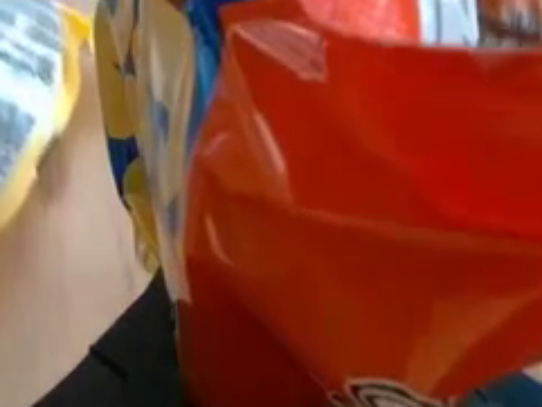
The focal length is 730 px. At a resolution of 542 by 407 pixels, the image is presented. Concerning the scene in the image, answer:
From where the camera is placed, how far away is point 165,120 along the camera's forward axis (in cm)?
7.4

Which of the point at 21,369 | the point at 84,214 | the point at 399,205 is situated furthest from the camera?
the point at 84,214

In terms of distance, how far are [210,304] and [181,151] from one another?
0.049 ft

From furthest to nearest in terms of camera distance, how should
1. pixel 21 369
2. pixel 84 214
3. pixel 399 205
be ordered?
pixel 84 214 → pixel 21 369 → pixel 399 205

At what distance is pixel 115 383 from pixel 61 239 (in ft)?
0.54

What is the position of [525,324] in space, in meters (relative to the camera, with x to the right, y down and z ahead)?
(0.019, 0.009, 0.057)

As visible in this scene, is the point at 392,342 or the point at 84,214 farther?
the point at 84,214

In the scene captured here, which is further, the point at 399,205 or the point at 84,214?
the point at 84,214

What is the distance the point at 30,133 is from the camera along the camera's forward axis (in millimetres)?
207

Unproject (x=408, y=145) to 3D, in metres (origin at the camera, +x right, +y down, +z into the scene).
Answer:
(0.010, -0.004, 0.056)

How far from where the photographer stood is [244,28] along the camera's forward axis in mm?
65

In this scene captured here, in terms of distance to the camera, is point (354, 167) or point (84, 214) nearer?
point (354, 167)

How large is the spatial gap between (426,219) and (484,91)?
12 mm

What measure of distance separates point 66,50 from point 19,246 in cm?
6.4

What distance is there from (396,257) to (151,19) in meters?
0.04

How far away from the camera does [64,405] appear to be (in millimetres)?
63

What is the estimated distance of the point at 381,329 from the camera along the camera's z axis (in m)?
0.06

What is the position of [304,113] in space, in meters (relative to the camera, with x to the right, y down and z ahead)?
(0.003, -0.007, 0.058)

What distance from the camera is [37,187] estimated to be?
0.762 ft

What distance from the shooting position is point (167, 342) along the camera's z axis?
0.08m

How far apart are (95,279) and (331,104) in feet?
0.58

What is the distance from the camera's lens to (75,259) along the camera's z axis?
0.22 metres

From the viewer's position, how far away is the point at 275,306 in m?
0.06
